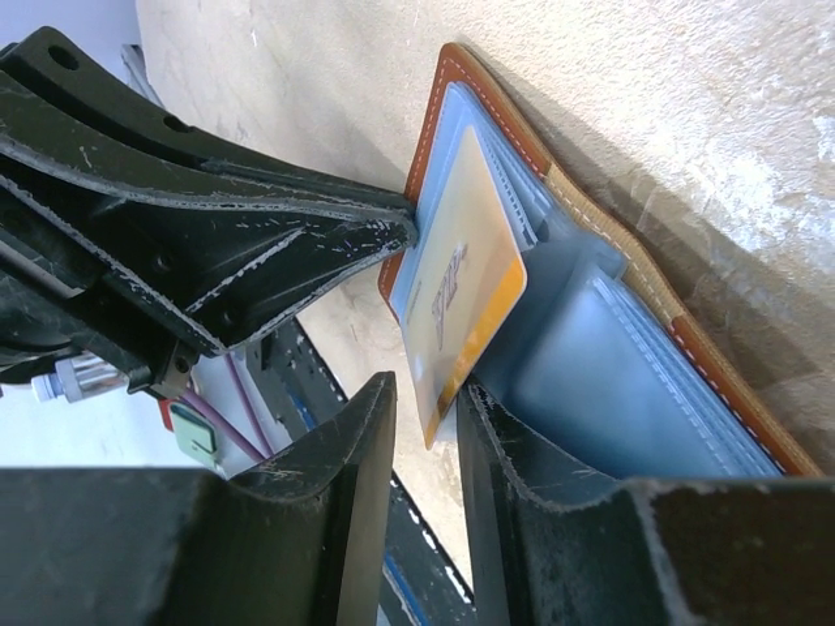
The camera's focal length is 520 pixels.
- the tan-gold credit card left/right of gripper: Right.
